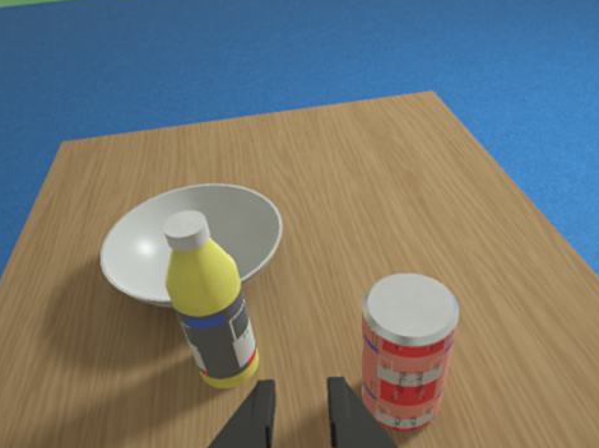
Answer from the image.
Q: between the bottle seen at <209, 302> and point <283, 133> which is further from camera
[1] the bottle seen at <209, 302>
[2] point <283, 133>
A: 2
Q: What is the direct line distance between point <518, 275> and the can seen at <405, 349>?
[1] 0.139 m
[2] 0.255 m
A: 2
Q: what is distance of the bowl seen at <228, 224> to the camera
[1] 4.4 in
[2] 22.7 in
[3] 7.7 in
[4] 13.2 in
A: 2
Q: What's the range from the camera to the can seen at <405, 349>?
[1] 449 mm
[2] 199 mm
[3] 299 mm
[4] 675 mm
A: 3
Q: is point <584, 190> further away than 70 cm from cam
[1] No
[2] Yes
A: 2
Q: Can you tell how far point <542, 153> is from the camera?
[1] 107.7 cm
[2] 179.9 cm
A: 2
